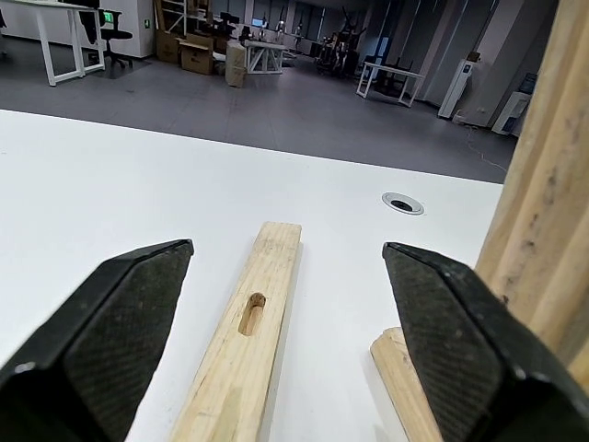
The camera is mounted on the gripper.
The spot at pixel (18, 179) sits 27 cm from the camera.
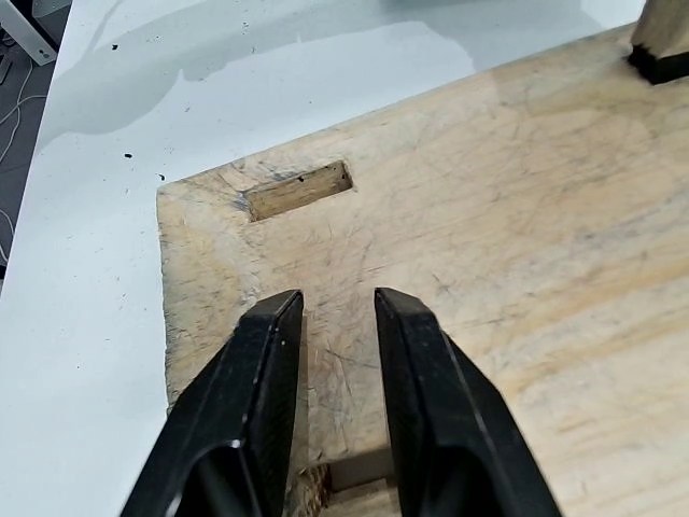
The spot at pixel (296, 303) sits 9 cm from the camera.
